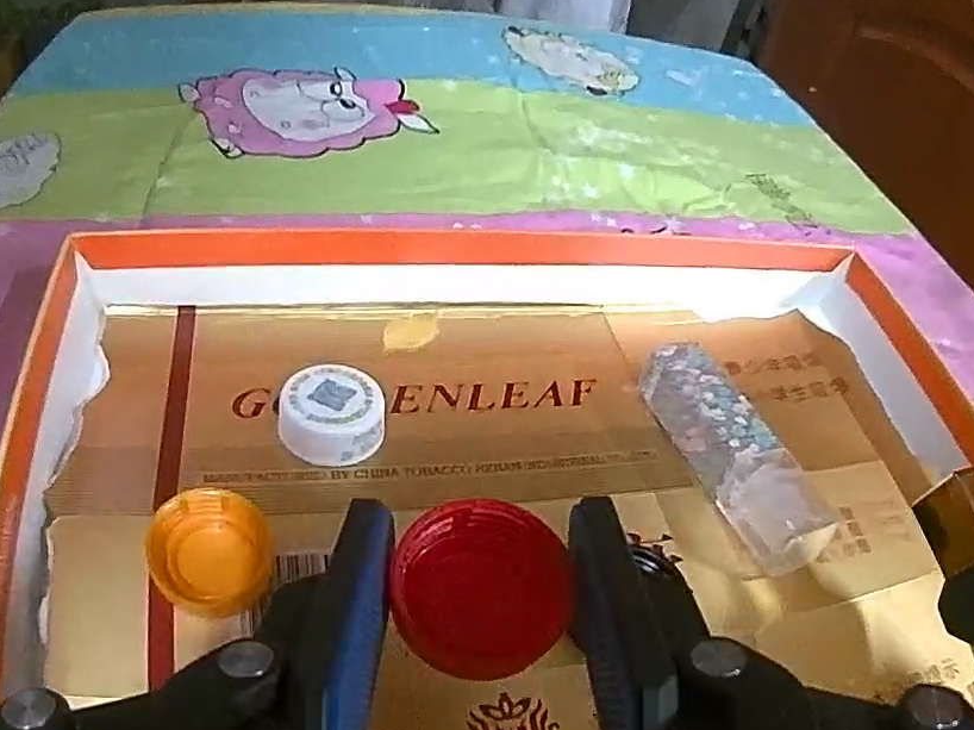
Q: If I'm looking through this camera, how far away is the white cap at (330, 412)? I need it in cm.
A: approx. 19.5 cm
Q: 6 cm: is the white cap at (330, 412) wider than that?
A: nope
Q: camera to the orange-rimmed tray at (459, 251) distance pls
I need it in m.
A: approx. 0.242 m
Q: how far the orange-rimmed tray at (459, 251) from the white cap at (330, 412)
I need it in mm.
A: approx. 75 mm
